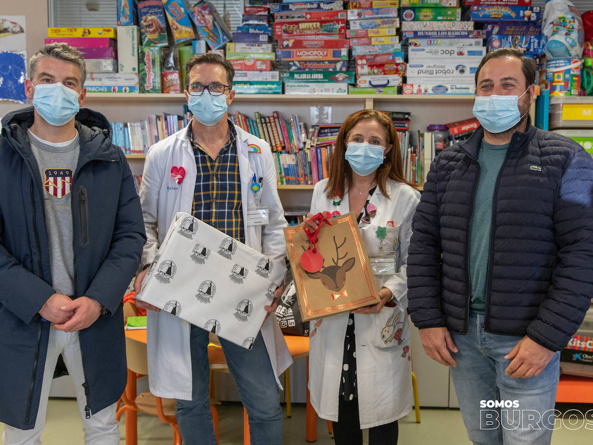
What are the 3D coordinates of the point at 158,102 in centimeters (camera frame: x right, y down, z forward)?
(-101, -88, 373)

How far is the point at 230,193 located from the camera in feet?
6.99

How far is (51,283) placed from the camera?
1718 mm

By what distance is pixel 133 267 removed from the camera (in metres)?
1.86

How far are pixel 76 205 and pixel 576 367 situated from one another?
3.06 metres

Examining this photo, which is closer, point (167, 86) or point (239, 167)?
point (239, 167)

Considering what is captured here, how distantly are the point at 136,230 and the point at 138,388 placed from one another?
193cm

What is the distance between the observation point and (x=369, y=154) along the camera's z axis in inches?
84.5

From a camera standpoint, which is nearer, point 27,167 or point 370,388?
point 27,167

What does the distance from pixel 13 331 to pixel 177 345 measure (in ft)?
2.04

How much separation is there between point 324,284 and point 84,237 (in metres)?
0.89

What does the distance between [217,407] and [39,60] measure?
2395mm

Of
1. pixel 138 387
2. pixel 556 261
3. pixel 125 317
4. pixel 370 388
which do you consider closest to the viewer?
pixel 556 261

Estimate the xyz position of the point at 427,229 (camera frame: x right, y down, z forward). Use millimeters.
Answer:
(469, 24, 1855)

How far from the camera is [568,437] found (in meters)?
2.97

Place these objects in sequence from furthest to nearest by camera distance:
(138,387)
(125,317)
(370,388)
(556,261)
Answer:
(138,387) > (125,317) > (370,388) > (556,261)

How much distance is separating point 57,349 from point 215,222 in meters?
0.75

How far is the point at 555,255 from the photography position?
1.61 metres

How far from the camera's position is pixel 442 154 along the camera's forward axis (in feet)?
6.25

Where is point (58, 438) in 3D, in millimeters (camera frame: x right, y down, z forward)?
(-1357, 1234, 2901)

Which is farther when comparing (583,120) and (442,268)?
(583,120)

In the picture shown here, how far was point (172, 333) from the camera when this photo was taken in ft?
6.81

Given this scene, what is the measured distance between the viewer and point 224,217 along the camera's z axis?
211 centimetres
